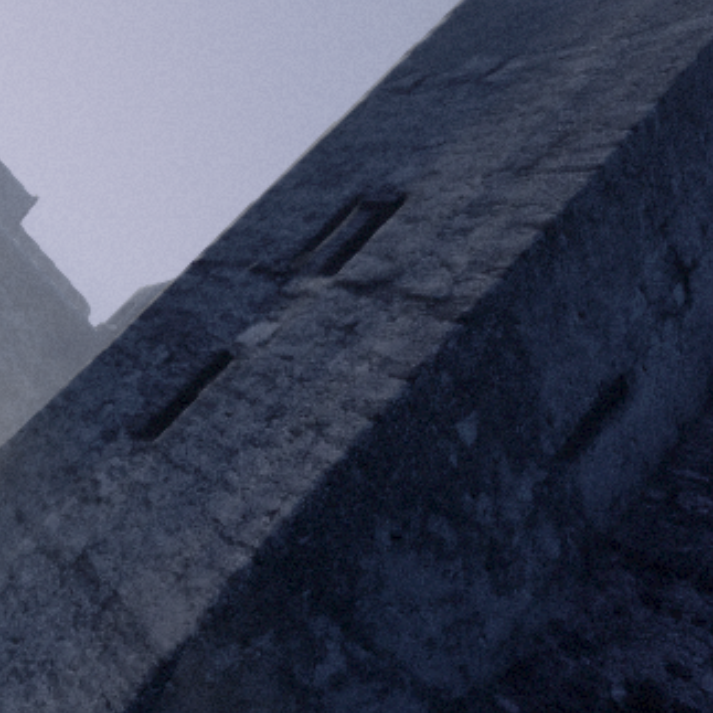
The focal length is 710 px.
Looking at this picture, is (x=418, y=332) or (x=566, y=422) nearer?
(x=418, y=332)

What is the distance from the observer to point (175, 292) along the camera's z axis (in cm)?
609

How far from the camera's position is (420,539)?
392 centimetres

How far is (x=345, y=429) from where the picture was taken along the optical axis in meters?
3.63

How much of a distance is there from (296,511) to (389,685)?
4.77 feet

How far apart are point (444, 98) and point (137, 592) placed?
4.65 m

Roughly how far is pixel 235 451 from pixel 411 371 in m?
1.08

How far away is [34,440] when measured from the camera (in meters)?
5.33

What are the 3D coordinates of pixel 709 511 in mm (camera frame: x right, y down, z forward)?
(2449, 1121, 5129)

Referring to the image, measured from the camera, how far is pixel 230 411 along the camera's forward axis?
4.27m

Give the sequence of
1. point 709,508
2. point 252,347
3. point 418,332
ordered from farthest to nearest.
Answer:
point 709,508 → point 252,347 → point 418,332

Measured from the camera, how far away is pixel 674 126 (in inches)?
185

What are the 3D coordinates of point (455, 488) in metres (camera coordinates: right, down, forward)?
(0.55, 0.77, 4.04)

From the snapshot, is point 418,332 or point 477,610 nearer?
point 418,332

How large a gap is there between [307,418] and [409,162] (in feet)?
8.51

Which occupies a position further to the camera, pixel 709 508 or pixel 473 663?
pixel 709 508

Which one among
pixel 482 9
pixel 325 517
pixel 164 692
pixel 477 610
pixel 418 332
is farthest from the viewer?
pixel 482 9

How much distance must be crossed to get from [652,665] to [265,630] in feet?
8.70

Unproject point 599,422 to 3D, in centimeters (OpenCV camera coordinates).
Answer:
(158, 48, 486)

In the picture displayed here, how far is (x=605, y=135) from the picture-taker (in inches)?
180

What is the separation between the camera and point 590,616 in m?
4.86

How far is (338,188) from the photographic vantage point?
5.96 m

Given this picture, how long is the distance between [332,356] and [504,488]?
1.32m
